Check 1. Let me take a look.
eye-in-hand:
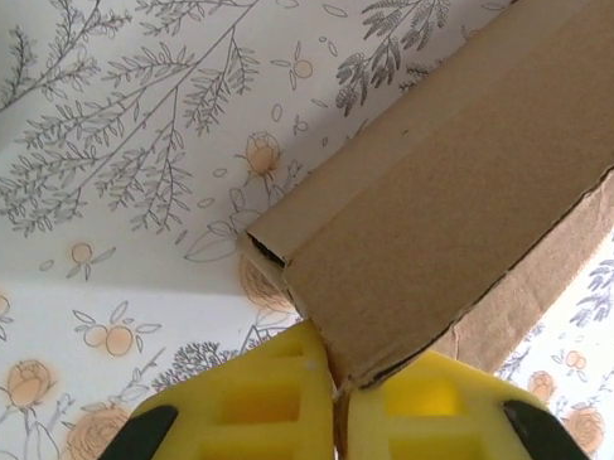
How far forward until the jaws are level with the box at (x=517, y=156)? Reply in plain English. Approx. 2.1 centimetres.
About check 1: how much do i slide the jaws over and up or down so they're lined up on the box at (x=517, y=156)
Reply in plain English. 3.5 centimetres to the right and 3.1 centimetres up, roughly.
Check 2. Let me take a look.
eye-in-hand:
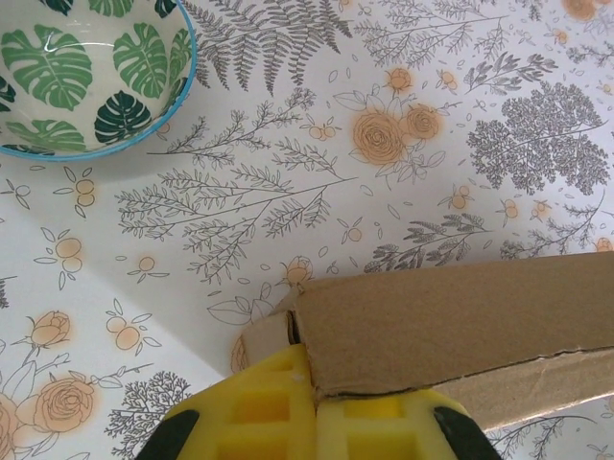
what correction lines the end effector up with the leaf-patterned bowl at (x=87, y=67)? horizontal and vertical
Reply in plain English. Adjust 13.8 centimetres to the left and 6.3 centimetres up.
